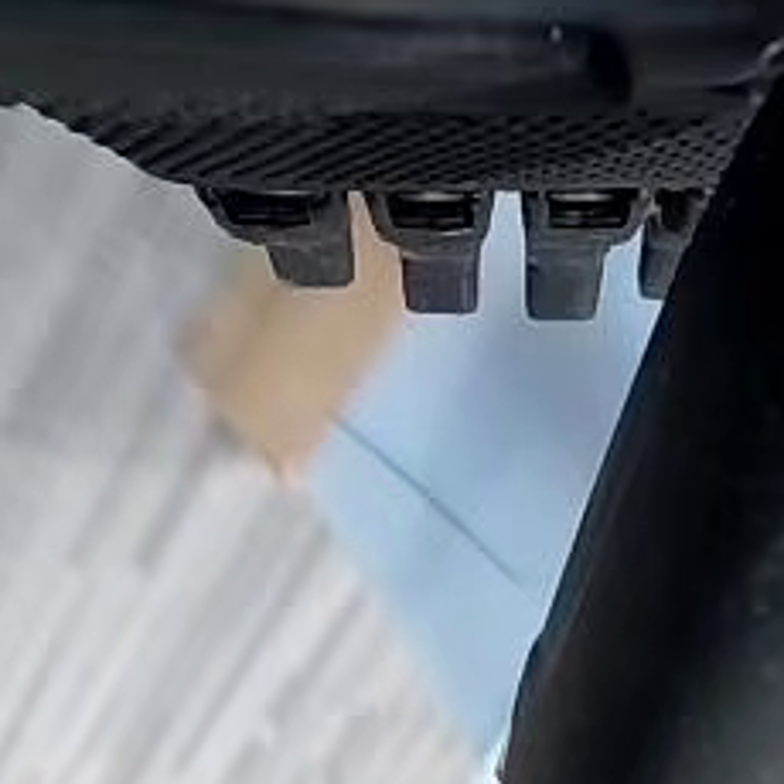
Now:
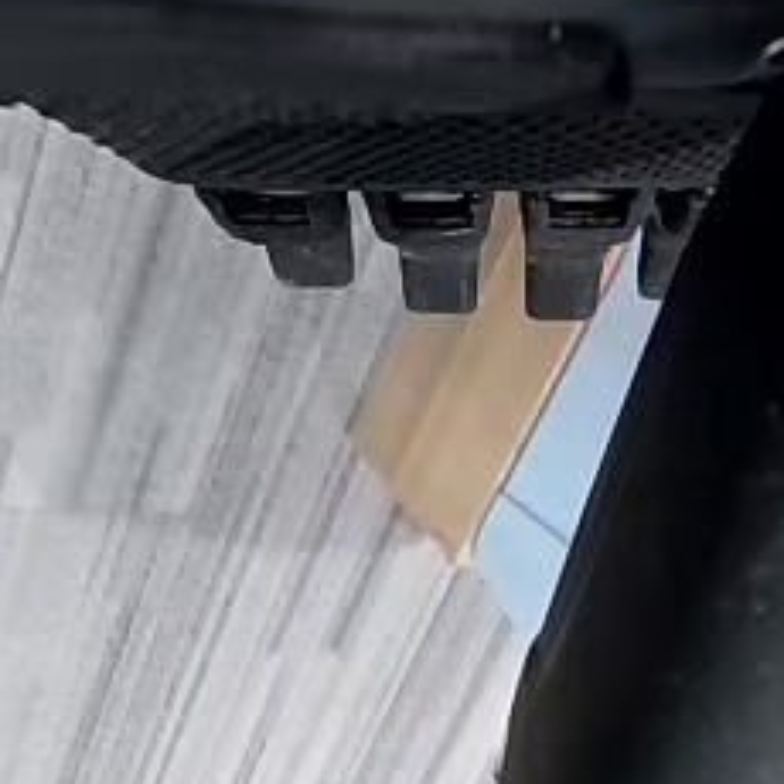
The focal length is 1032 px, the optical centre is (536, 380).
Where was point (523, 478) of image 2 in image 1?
[357, 406]
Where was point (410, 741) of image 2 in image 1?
[208, 658]
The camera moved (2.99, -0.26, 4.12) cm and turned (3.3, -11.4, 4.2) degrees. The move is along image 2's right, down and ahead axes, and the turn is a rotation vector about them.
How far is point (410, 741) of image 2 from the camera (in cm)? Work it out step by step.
Match in image 1: (208, 658)
Lens distortion: small
With the camera's turn undone = (208, 658) rotated by (-3.3, 11.4, -4.2) degrees = (442, 726)
Shift in x = 442 - 410 = 32 px
Pixels from centre = 442 - 536 = -94 px
Depth = (focal length · move right - pixels from centre · move ahead) / shift = (1032 · 2.99 - (-94) · 4.12) / 32 = (3085.68 - (-387.28)) / 32 = 3472.96 / 32 = 108.5 cm
